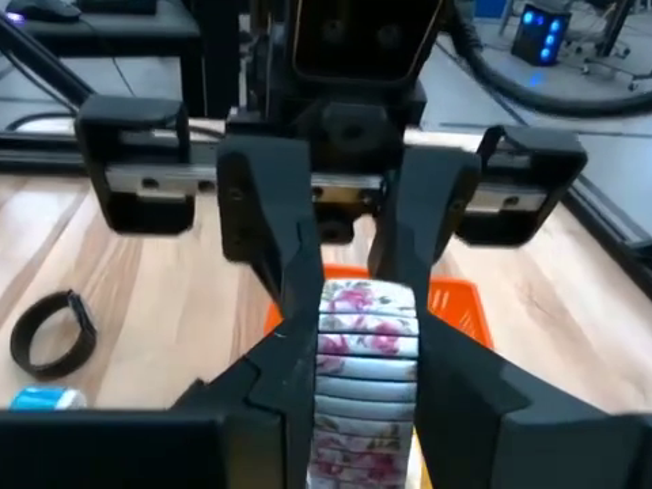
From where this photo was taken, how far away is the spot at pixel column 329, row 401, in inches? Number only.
3

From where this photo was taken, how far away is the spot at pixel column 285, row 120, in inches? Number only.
6

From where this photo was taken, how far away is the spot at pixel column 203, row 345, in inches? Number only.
13

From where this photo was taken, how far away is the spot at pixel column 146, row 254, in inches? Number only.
16

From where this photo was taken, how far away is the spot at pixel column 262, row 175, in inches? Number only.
5

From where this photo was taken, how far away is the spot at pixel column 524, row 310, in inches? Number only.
16

